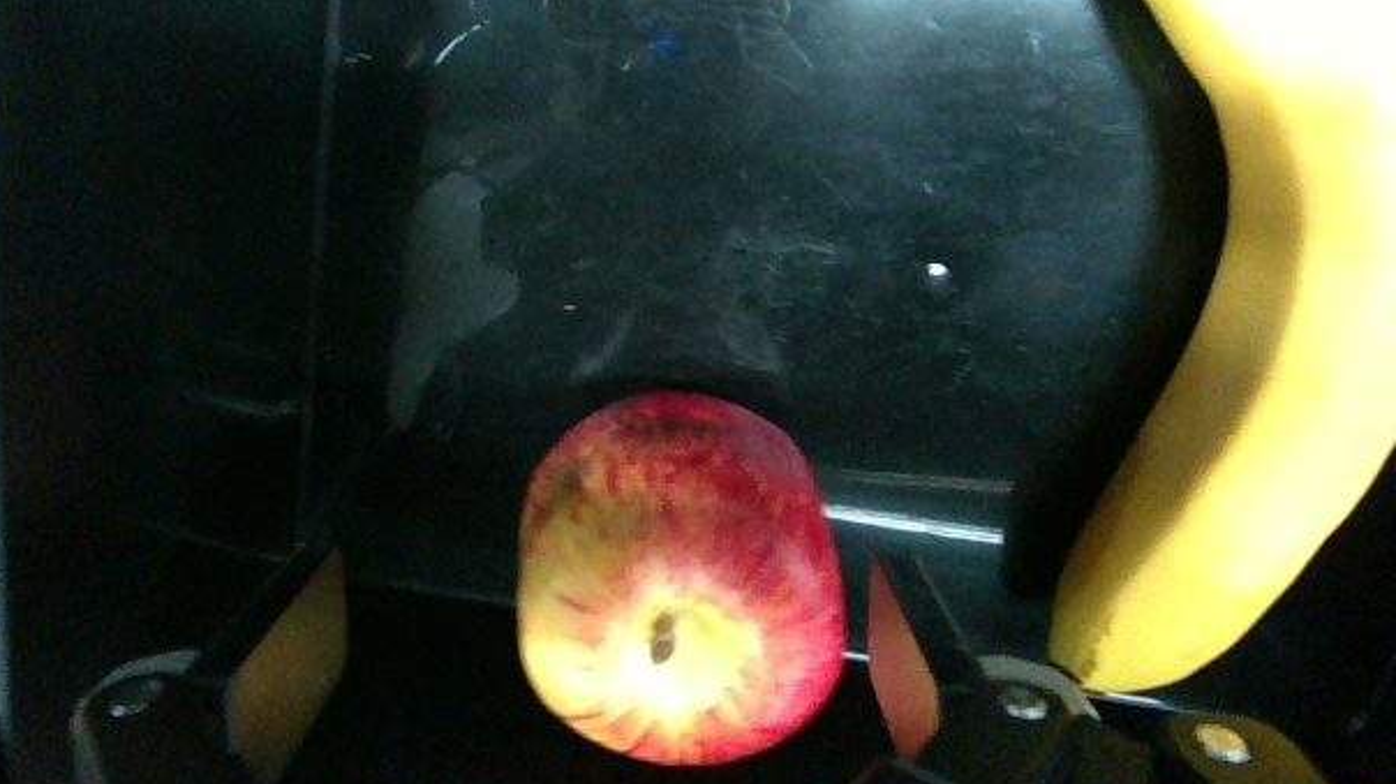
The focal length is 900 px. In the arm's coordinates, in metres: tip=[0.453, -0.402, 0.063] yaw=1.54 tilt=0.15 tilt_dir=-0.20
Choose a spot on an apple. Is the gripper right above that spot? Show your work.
Apple: at (680, 579)
Going straight down, the gripper lands at: (608, 591)
Error right in the image ≈ 0.014 m
Error up in the image ≈ 0.002 m
Image right, in the arm's axes = (cos(yaw), sin(yaw)) = (cos(1.54), sin(1.54)) = (0.031, 1.000)
Image up, in the arm's axes = (-sin(yaw), cos(yaw)) = (-1.000, 0.031)
Move = error right × image right + error up × image up = 0.014 × (0.031, 1.000) + 0.002 × (-1.000, 0.031) = (-0.002, 0.014) m
Goal = tip + move = (0.453, -0.402) + (-0.002, 0.014) = (0.451, -0.388) m
Distance to move = √((-0.002)² + 0.014²) = 0.014 m
Lined up (within 0.02 m)? 0.014 < 0.02, so yes
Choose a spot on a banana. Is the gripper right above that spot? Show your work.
Banana: at (1223, 278)
Going straight down, the gripper lands at: (608, 591)
Error right in the image ≈ 0.137 m
Error up in the image ≈ 0.046 m
Image right, in the arm's axes = (cos(yaw), sin(yaw)) = (cos(1.54), sin(1.54)) = (0.031, 1.000)
Image up, in the arm's axes = (-sin(yaw), cos(yaw)) = (-1.000, 0.031)
Move = error right × image right + error up × image up = 0.137 × (0.031, 1.000) + 0.046 × (-1.000, 0.031) = (-0.042, 0.138) m
Goal = tip + move = (0.453, -0.402) + (-0.042, 0.138) = (0.411, -0.264) m
Distance to move = √((-0.042)² + 0.138²) = 0.144 m
Lined up (within 0.02 m)? 0.144 ≥ 0.02, so no
